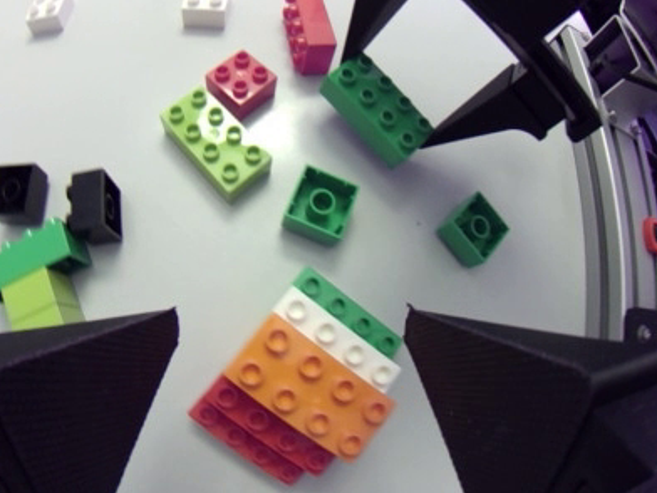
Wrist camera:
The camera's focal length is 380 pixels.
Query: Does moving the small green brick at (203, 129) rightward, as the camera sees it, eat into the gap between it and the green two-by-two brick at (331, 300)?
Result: yes
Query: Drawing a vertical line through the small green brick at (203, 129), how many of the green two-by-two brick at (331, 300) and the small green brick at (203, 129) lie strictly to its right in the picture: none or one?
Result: one
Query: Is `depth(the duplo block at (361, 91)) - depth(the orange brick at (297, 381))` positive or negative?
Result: positive
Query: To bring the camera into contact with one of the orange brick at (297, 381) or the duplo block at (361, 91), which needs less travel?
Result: the orange brick
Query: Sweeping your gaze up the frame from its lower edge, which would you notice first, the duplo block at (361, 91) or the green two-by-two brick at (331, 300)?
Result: the green two-by-two brick
